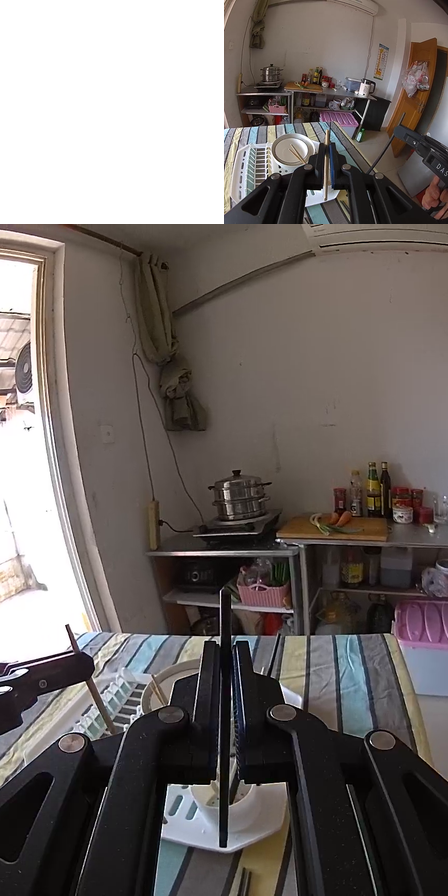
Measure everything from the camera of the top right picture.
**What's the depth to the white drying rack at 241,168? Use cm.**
22.4cm

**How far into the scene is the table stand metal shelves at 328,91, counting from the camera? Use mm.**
1269mm

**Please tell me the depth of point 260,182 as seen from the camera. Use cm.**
22.0cm

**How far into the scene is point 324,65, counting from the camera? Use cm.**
146.2cm

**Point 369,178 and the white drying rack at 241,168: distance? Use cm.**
42.4cm

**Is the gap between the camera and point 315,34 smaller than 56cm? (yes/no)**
no

